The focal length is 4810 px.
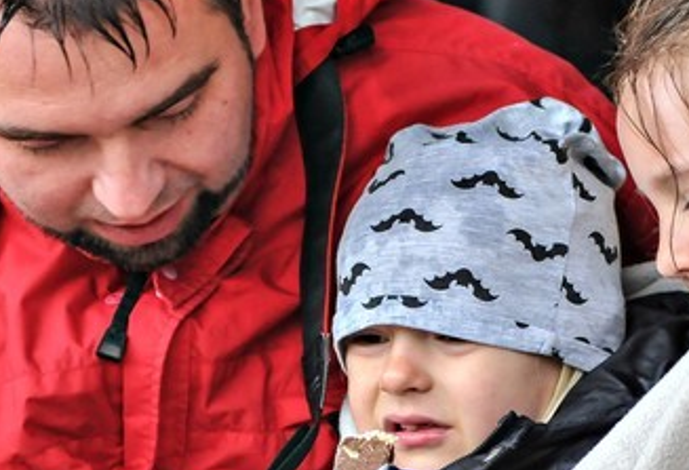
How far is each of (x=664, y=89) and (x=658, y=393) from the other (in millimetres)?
310

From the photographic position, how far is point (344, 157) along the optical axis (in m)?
4.22

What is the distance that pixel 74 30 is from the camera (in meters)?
3.73

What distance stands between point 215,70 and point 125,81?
0.46ft

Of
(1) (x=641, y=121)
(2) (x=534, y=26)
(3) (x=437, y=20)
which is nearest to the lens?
(1) (x=641, y=121)

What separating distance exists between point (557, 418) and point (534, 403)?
138mm

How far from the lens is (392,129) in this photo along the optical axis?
4287 mm

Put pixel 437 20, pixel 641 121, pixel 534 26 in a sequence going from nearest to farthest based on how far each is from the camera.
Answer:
pixel 641 121 < pixel 437 20 < pixel 534 26

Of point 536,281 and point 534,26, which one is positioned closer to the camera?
point 536,281

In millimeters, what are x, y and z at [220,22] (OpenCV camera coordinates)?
(-101, -172, 3905)

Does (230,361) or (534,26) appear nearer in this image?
(230,361)

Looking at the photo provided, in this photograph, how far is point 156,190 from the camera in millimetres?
3875

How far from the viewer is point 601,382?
3.80 m

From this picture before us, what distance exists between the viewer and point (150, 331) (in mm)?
4094

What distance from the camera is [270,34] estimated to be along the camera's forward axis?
418 centimetres

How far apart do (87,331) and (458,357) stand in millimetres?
388

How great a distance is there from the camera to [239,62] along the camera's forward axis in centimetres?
396

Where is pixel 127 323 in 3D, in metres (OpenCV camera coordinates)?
(-0.18, 0.08, 4.09)

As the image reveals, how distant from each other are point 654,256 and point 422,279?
49 cm

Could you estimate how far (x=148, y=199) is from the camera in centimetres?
386

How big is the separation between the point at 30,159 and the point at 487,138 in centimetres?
44

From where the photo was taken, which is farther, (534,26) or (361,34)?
(534,26)

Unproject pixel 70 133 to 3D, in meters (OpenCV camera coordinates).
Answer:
(-0.22, -0.08, 3.83)
